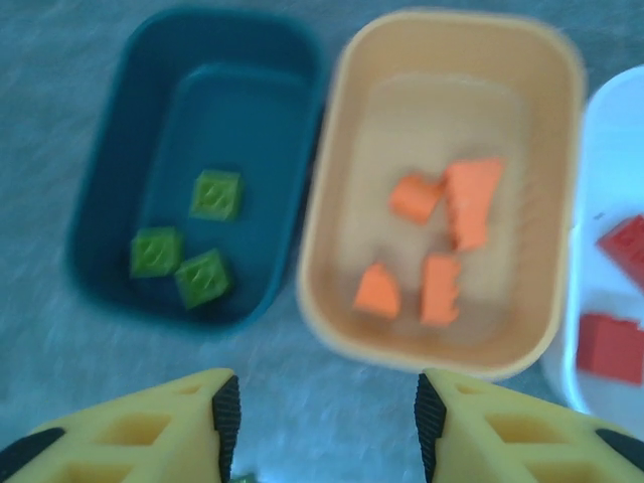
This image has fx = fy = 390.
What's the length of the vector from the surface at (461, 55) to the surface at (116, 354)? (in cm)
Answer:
Around 37.6 cm, point to point.
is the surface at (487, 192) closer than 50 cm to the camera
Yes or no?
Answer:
yes
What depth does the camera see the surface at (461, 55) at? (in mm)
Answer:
Close to 306 mm.
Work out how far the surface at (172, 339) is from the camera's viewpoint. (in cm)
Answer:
It's 33.0 cm away.
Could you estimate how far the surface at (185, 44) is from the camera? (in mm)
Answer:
331 mm, roughly.
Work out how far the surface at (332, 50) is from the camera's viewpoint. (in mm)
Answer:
Around 355 mm.
